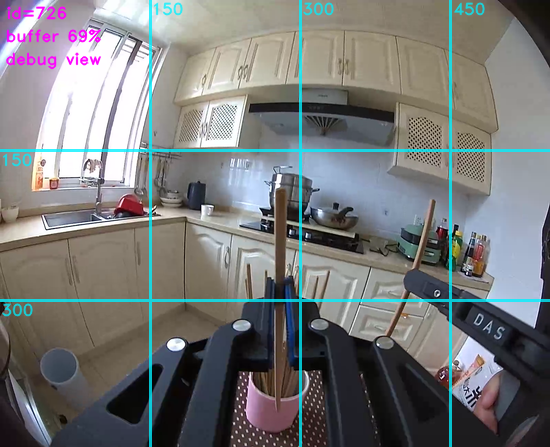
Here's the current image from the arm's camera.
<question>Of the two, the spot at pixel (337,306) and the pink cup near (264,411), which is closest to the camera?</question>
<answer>pink cup near (264,411)</answer>
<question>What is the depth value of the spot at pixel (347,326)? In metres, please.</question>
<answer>1.059</answer>
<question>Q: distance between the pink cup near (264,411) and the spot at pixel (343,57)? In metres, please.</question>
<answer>1.621</answer>
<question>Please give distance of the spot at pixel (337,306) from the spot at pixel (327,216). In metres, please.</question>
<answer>0.516</answer>
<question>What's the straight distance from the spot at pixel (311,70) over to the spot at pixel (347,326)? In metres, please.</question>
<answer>1.586</answer>
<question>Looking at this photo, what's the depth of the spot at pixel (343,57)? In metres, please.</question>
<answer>0.979</answer>
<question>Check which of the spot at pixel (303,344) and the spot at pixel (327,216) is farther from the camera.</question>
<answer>spot at pixel (327,216)</answer>
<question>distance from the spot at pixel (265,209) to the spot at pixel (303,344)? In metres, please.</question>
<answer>1.271</answer>
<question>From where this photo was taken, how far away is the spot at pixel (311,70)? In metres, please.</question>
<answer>1.072</answer>
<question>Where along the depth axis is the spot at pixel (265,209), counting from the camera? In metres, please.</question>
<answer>1.329</answer>
